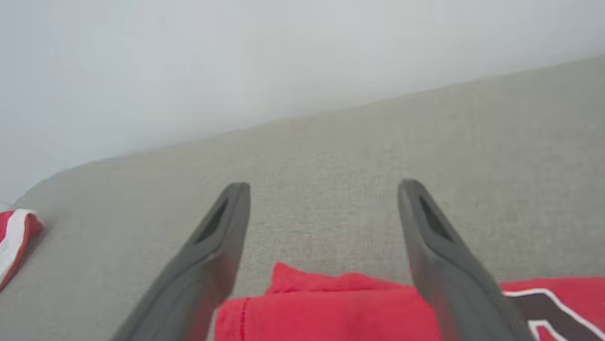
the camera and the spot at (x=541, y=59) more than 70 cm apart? no
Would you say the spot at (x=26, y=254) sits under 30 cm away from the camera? no
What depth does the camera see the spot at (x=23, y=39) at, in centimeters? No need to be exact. about 68 cm
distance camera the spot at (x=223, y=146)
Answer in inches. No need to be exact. about 19 in
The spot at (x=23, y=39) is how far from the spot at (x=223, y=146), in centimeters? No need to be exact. about 47 cm
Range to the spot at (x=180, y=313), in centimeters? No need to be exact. about 7 cm
